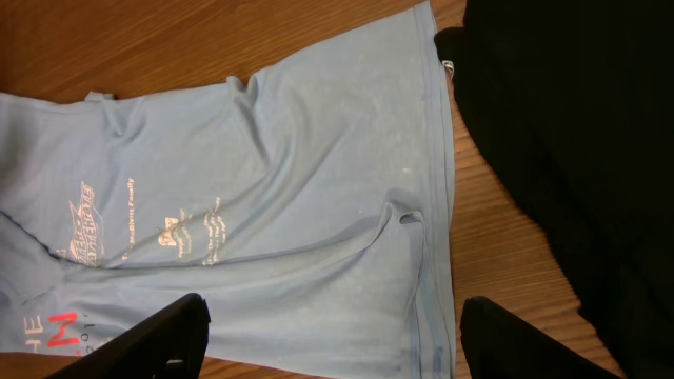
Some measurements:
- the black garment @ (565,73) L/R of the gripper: right
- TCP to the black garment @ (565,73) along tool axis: 22.0 cm
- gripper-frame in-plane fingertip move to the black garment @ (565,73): right: 18.7 cm; up: 4.2 cm
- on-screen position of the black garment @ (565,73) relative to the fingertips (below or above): above
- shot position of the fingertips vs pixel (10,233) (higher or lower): lower
